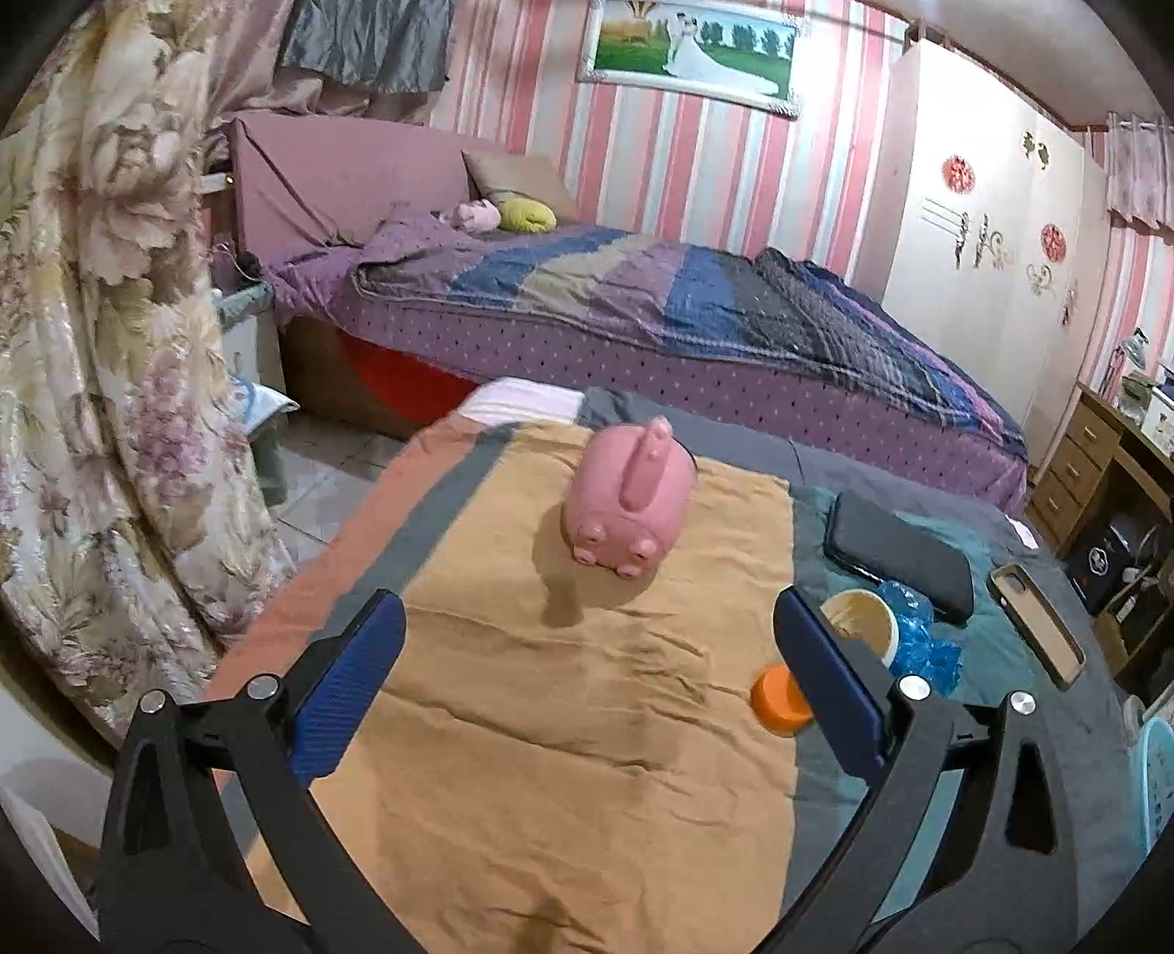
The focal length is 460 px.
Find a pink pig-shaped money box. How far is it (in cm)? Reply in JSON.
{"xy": [625, 505], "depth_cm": 24.1}
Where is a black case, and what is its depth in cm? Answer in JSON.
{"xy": [870, 541], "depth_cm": 29.7}
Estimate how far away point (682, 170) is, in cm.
220.7
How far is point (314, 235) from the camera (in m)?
1.16
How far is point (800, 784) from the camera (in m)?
0.17
